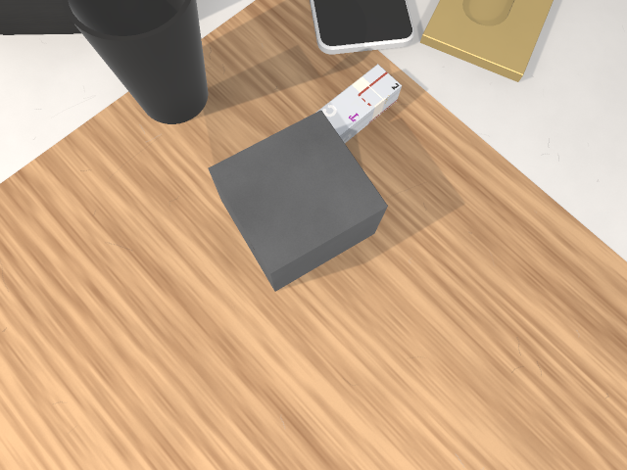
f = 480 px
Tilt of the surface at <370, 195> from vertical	90°
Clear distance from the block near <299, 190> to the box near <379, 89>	9 mm
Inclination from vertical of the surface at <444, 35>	90°
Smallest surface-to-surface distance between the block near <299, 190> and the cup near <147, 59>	60 mm
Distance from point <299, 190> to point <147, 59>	108 mm
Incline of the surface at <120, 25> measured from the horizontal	84°
